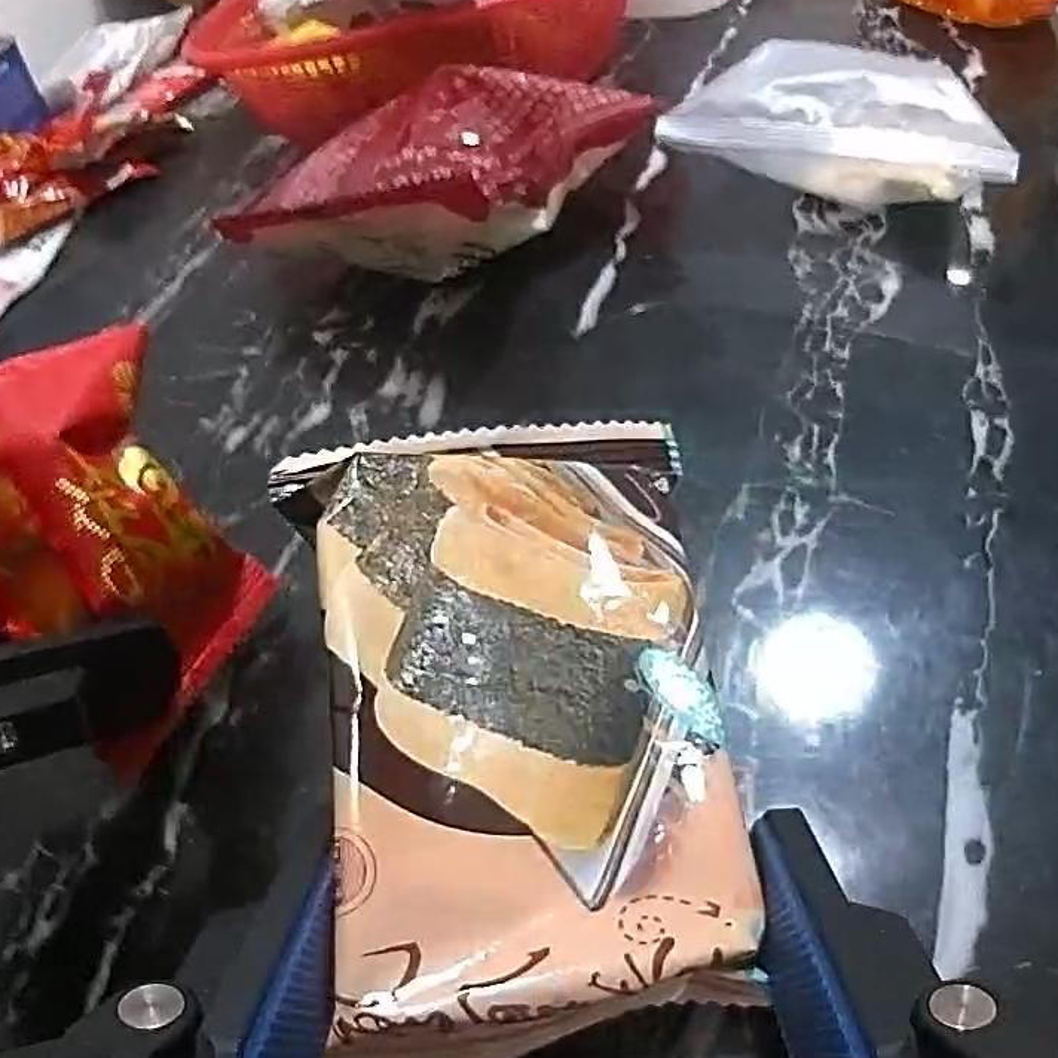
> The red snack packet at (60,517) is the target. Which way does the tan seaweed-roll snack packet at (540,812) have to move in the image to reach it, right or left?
Left.
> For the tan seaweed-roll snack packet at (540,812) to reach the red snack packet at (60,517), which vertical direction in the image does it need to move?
Up.
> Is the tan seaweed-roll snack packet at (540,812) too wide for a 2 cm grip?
Yep.
